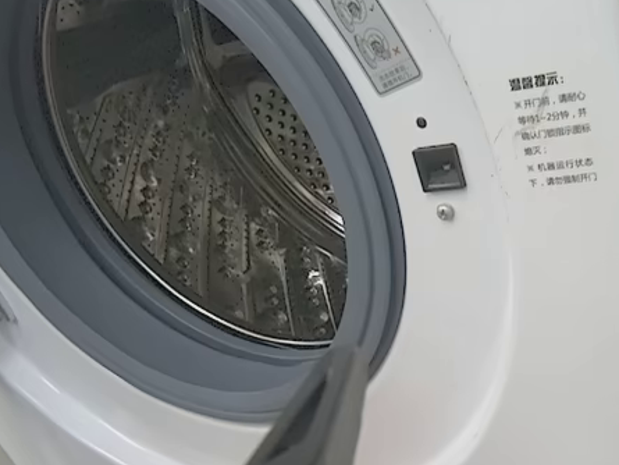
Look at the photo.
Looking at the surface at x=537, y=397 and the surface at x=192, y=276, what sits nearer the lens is the surface at x=537, y=397.
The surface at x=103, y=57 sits 62.9 cm from the camera.
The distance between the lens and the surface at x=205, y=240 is 69.7 cm.
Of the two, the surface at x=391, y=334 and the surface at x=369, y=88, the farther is the surface at x=391, y=334.
